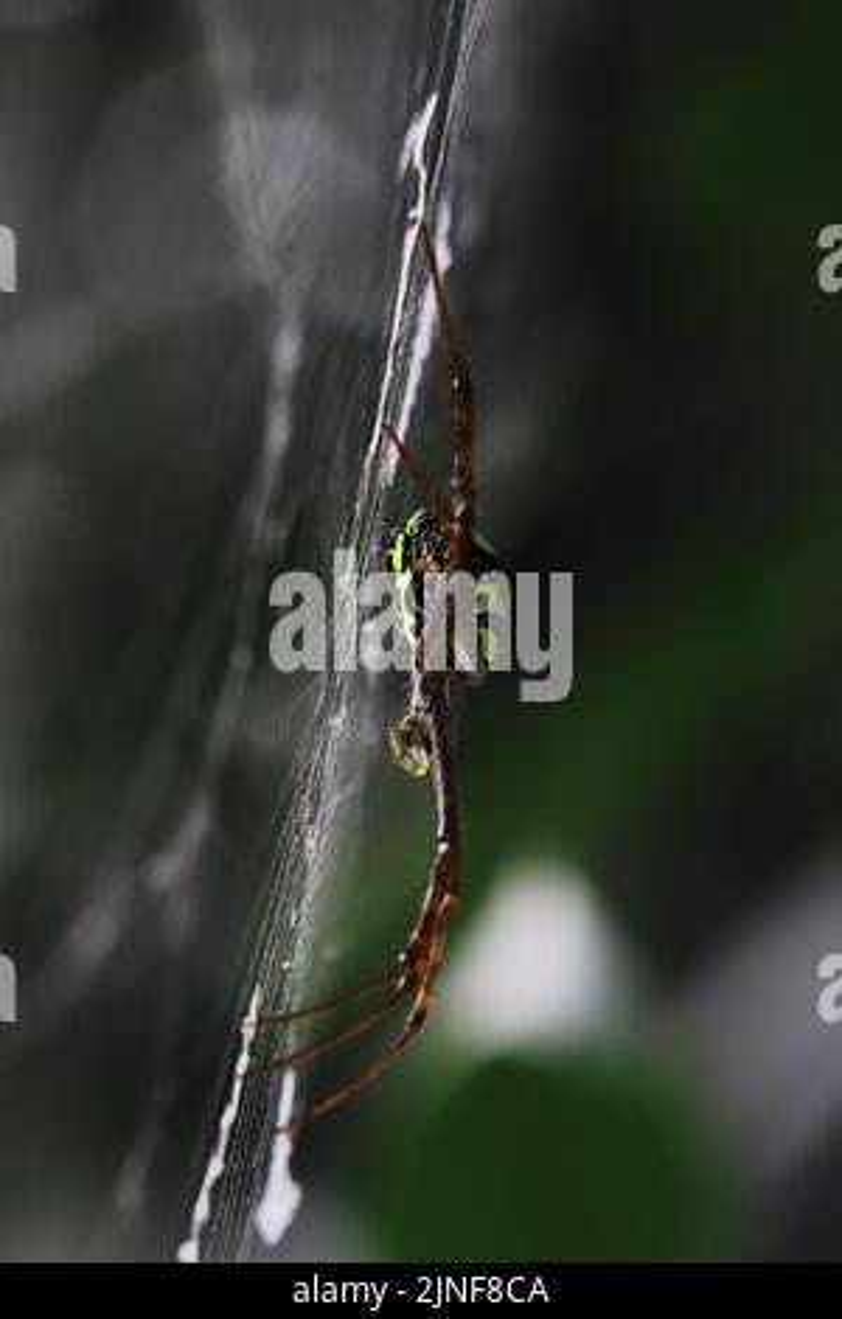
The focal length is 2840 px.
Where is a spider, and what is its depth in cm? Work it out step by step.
Position in the image: (416, 736)
Edge pixels: (349, 1098), (425, 231)
Apparent size = sqrt((425 - 349)^2 + (1098 - 231)^2) = 870 px
Real size ≈ 4.7 cm
Depth = focal length * real size / apparent size = 2840 * 4.7 / 870 = 15.3 cm
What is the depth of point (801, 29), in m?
0.20
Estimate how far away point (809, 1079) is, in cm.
19.2
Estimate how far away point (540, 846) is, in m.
0.20
